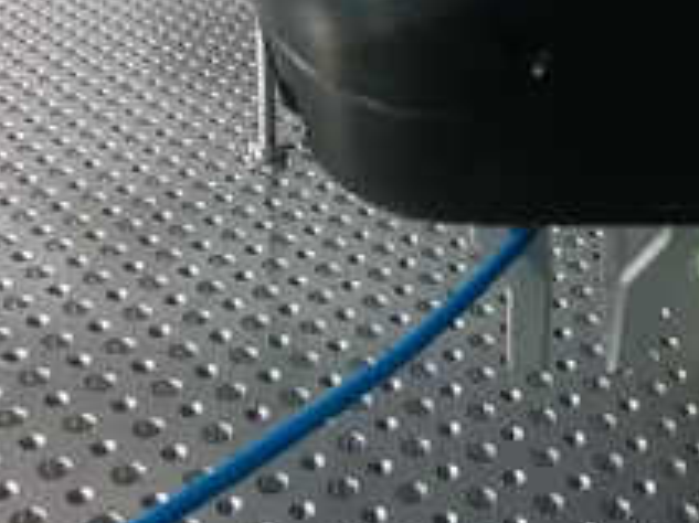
### Range to the spot at pixel [429, 418]?
about 12.5 inches

### which is nearer, the spot at pixel [51, 249] or the spot at pixel [303, 375]
the spot at pixel [303, 375]

### Where along the depth axis is the spot at pixel [376, 438], counting from the camera?
about 12.1 inches

### How far is the spot at pixel [419, 511] from where the picture was taken?
about 11.1 inches

### I'd like the distance from the camera to the spot at pixel [200, 309].
about 14.4 inches

### How far does the camera sit from the spot at pixel [250, 491]?
about 11.3 inches

### What is the distance between the spot at pixel [376, 438] and the spot at pixel [429, 418], measured point to point?
about 0.8 inches

### Checking: how far is the spot at pixel [250, 491] from the spot at pixel [419, 511]?
about 1.9 inches

